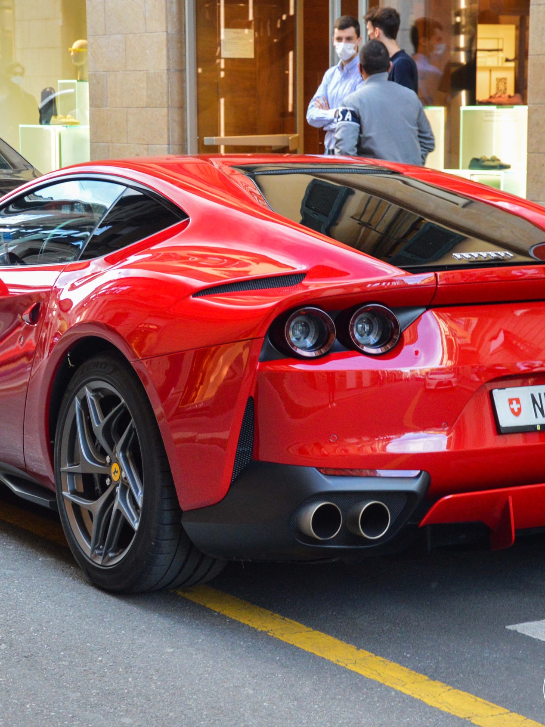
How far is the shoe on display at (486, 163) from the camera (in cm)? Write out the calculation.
Edges: (468, 166), (510, 165)
Actual size ~ 36.1 cm
Apparent size = sqrt((510 - 468)**2 + (166 - 165)**2) = 42 px
Focal length ~ 1330 px
Distance from the camera = focal length * actual size / apparent size = 1330 * 36.1 / 42 = 1143.2 cm
